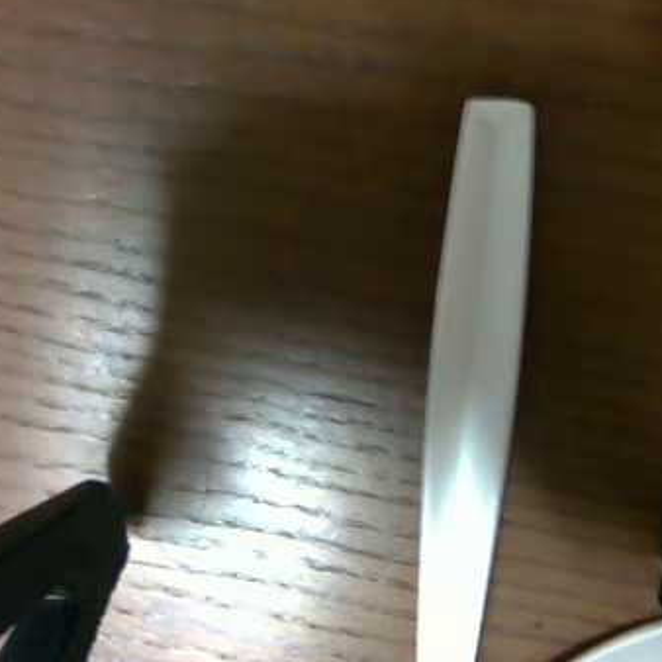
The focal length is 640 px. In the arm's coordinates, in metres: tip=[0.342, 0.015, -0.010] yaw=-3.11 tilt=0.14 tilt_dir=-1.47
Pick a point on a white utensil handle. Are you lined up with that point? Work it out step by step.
White utensil handle: at (476, 351)
Spot straight below the gripper: (387, 524)
Gap right in the image ~ 0.012 m
Gap up in the image ~ 0.030 m
Image right, in the arm's axes = (cos(yaw), sin(yaw)) = (cos(-3.11), sin(-3.11)) = (-1.000, -0.032)
Image up, in the arm's axes = (-sin(yaw), cos(yaw)) = (0.032, -1.000)
Move = gap right * image right + gap up * image up = 0.012 * (-1.000, -0.032) + 0.030 * (0.032, -1.000) = (-0.011, -0.030) m
Goal = tip + move = (0.342, 0.015) + (-0.011, -0.030) = (0.331, -0.015) m
Distance to move = sqrt((-0.011)**2 + (-0.030)**2) = 0.032 m
Lined up (within 0.02 m)? 0.032 >= 0.02, so no
